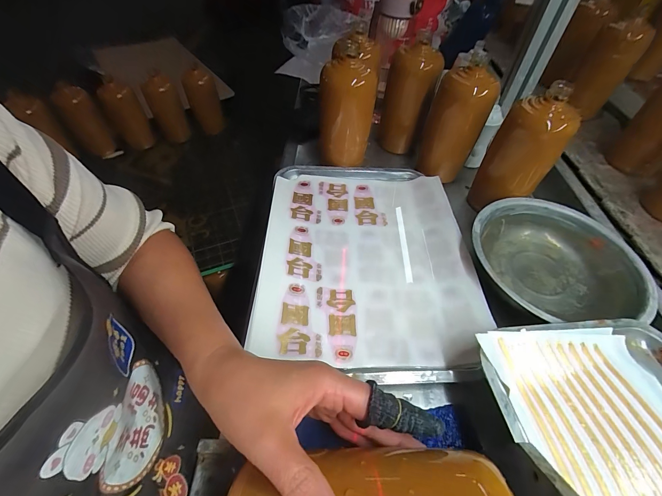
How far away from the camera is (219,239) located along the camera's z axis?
669mm

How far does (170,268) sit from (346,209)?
0.874 ft

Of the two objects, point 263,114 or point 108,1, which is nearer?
point 263,114

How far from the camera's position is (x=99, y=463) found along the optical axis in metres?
0.191

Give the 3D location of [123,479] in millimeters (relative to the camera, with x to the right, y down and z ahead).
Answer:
(-150, 167, 218)

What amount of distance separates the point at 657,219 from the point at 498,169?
0.832 ft

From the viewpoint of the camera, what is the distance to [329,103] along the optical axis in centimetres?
48.1

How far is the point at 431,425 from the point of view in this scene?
0.196 meters

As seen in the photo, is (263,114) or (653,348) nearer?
(653,348)

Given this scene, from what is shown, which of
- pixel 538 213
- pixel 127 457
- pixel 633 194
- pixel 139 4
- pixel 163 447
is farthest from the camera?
pixel 139 4

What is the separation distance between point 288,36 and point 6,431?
82.7 cm

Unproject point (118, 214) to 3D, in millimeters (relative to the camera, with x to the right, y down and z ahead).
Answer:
(-206, -33, 292)

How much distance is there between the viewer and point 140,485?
0.226 meters

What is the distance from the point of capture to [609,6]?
0.610 meters

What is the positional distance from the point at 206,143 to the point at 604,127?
100.5cm

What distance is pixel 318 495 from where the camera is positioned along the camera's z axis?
157 mm

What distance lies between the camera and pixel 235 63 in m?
0.997

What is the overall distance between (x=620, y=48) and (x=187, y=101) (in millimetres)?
1008

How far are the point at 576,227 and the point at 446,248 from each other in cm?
18.0

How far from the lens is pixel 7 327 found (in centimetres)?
16.2

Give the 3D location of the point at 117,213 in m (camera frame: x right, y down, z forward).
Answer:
(-0.206, -0.034, 0.291)

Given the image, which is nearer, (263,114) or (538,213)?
(538,213)

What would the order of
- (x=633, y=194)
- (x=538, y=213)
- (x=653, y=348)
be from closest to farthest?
(x=653, y=348) → (x=538, y=213) → (x=633, y=194)
